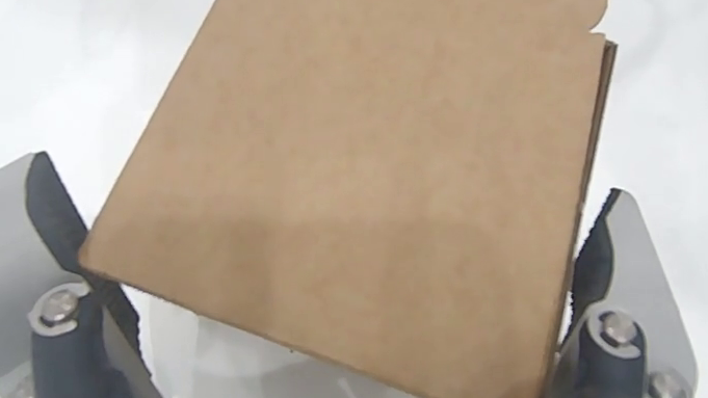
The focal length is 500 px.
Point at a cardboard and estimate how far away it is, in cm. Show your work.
Position in the image: (360, 166)
Edges: (181, 64), (580, 207)
Size in the image = sqrt((580 - 181)^2 + (207 - 64)^2) = 424 px
Physical size ≈ 8.4 cm
Distance = focal length * physical size / size in the image = 500 * 8.4 / 424 = 9.9 cm
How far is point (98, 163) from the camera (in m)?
0.177
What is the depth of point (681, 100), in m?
0.191
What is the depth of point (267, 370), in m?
0.153
